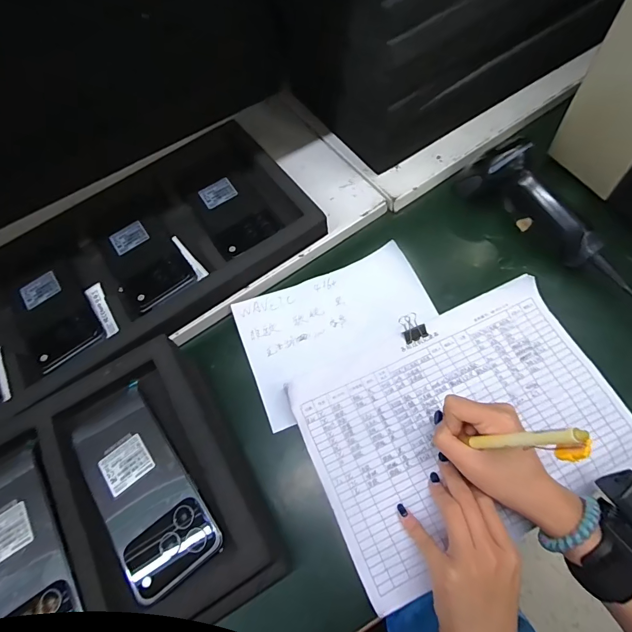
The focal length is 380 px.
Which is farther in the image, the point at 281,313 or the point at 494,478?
the point at 281,313

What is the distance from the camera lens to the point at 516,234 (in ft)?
1.492

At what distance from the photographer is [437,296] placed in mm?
422

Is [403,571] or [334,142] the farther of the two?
[334,142]

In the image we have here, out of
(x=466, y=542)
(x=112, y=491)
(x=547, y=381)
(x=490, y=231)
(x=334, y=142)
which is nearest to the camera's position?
(x=466, y=542)

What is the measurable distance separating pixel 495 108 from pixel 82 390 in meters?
0.586

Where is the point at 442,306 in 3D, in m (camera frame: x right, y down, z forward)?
(0.138, -0.010, 0.415)

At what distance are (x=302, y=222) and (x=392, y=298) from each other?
5.19 inches

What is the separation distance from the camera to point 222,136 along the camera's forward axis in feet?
1.658

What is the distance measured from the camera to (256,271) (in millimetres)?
422

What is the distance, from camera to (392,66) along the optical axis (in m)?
0.362

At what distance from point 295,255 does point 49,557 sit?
0.352 metres

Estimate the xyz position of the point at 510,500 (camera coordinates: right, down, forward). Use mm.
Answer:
(154, 146, 302)

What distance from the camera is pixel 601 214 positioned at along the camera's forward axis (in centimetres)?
45.0

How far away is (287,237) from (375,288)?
0.114 m

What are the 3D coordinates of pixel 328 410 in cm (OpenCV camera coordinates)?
(1.2, 9.5, 38.0)

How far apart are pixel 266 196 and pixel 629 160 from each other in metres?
0.384

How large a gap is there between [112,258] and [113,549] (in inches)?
11.92

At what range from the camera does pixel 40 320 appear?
42.0cm

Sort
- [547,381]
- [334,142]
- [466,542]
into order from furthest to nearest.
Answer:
[334,142] → [547,381] → [466,542]

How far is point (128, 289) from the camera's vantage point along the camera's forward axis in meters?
0.426

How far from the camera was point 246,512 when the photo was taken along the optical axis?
297 millimetres
